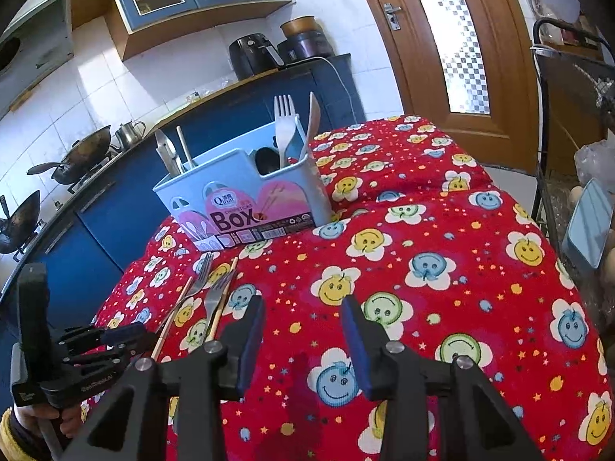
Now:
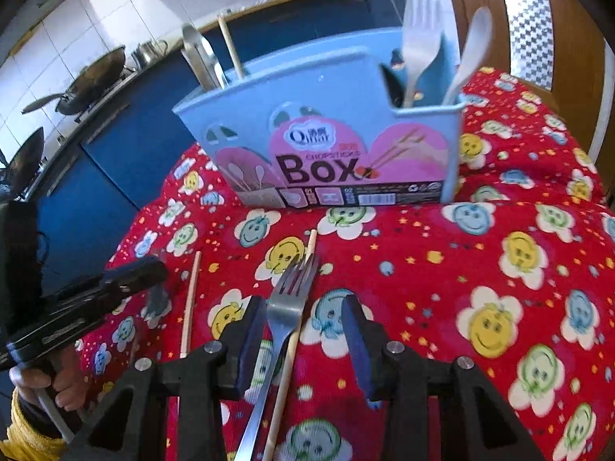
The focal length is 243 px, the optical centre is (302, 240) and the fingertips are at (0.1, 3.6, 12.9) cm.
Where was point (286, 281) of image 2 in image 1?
[218, 286]
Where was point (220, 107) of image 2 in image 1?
[177, 187]
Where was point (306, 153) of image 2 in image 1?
[224, 210]
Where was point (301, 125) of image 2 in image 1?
[219, 194]
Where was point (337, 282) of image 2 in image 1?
[245, 281]
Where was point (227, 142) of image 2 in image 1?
[184, 208]
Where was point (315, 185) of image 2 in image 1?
[235, 230]
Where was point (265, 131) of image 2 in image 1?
[202, 199]
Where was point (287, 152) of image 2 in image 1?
[215, 210]
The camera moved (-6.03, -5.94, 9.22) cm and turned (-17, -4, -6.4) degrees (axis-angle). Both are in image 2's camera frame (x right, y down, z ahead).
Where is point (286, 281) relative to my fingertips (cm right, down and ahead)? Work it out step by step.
Same point in image 1: (218, 286)
Lens distortion: small
With the camera's turn undone = (218, 286) rotated by (17, 4, 6.4) degrees = (237, 205)
Shift in y = 205 − 281 = -76 px
Pixels from centre = 205 − 240 = -35 px
Depth = (focal length × move down − pixels from centre × move ahead) / shift = (243 × (-5.94) − (-35) × 9.22) / (-76) = (-1443.42 − (-322.7)) / (-76) = -1120.72 / (-76) = 14.7 cm
Right of the camera = (x − centre x) × depth / focal length = (286 − 302) × 14.7 / 243 = -1.0 cm
Down from the camera = (y − centre y) × depth / focal length = (281 − 240) × 14.7 / 243 = 2.5 cm
Offset = (right, down, depth) − fingertips = (-1.0, 2.5, 14.7) − (0.1, 3.6, 12.9) = (-1.1, -1.1, 1.8) cm
Between the fingers? no
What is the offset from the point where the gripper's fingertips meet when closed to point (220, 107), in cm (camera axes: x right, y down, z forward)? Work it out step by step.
Same point in image 1: (177, 187)
Lens distortion: too large to triangulate
Depth ≈ 12.8 cm
Right of the camera ≈ -5.1 cm
Down from the camera ≈ -8.2 cm
Offset = (right, down, depth) − fingertips = (-5.1, -8.2, 12.8) − (0.1, 3.6, 12.9) = (-5.2, -11.8, -0.1) cm
Between the fingers? no
